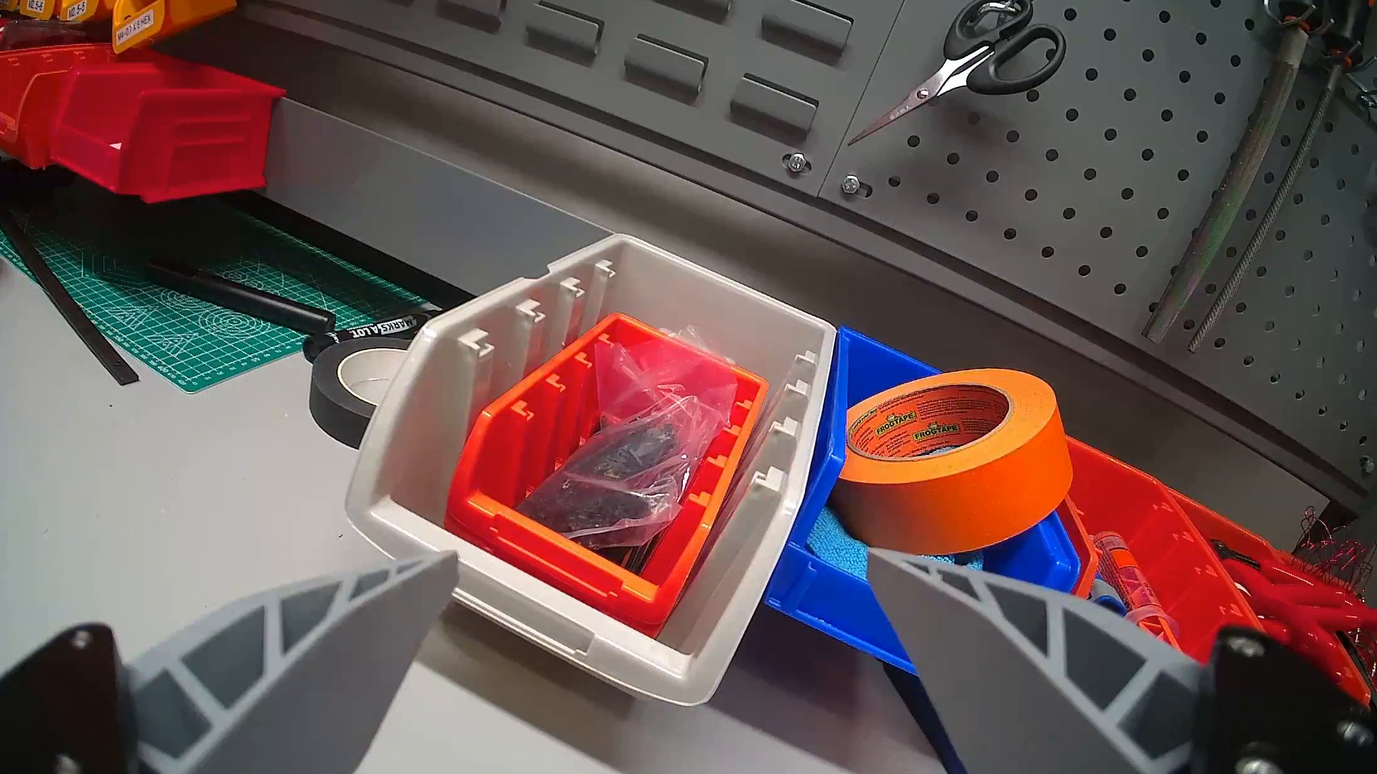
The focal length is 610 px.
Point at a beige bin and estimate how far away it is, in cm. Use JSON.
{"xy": [567, 611], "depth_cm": 21.2}
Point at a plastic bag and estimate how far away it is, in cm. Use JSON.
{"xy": [628, 446], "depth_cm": 30.5}
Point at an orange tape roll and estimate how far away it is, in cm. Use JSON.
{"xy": [960, 464], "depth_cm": 23.7}
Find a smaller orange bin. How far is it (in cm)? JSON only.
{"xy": [532, 473], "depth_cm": 28.5}
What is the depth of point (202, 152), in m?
0.385
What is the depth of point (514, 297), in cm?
26.4
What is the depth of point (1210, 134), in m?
0.296
